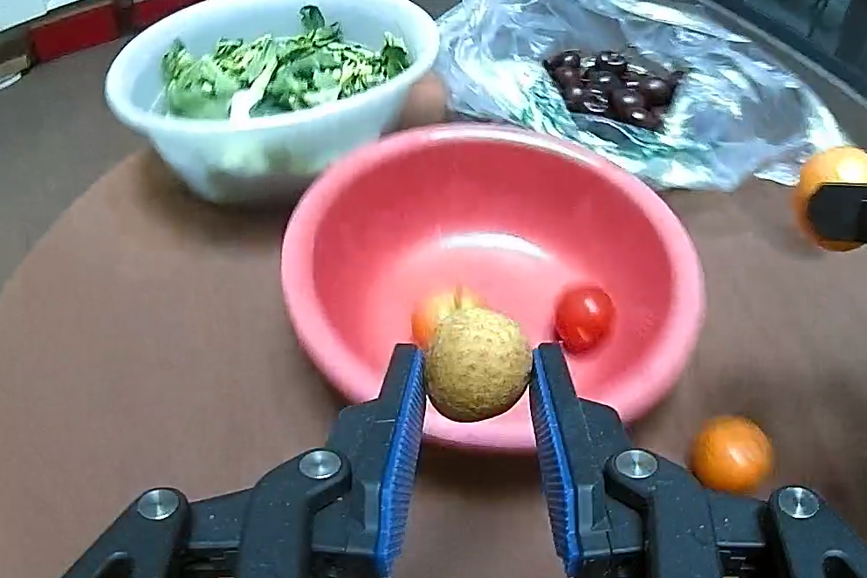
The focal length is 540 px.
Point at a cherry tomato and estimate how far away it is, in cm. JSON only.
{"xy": [585, 318], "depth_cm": 26.2}
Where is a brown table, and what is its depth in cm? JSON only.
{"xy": [144, 294], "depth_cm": 27.1}
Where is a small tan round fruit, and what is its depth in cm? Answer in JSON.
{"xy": [478, 375], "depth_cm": 11.2}
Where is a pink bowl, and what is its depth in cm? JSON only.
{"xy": [406, 198], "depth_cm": 30.5}
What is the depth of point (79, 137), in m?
1.147
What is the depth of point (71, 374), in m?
0.224
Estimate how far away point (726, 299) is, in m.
0.308
